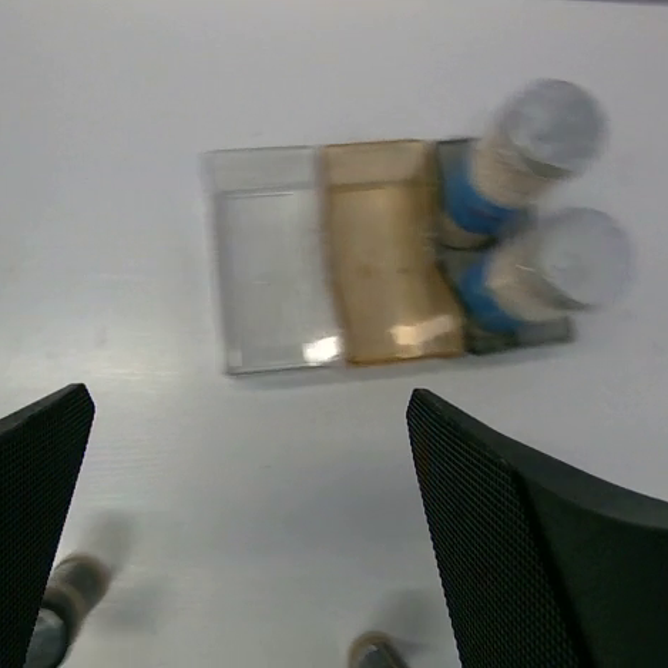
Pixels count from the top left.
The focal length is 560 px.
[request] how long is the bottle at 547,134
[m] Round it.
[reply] 0.13
